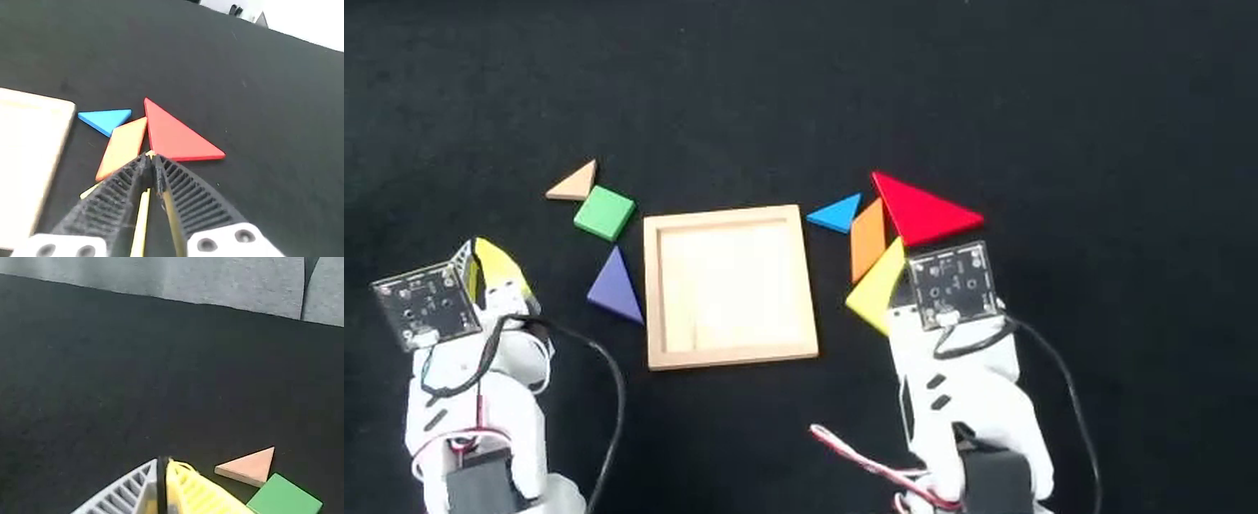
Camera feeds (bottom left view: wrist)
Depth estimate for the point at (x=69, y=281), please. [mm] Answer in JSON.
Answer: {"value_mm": 488}
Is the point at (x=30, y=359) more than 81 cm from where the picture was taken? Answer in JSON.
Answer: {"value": false}
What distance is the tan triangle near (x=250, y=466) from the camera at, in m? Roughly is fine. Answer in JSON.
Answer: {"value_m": 0.24}
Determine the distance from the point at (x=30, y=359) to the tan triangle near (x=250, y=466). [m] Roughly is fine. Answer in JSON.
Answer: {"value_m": 0.21}
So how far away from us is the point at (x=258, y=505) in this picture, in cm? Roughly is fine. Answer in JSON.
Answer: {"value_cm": 22}
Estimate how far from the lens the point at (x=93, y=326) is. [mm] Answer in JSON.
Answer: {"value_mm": 379}
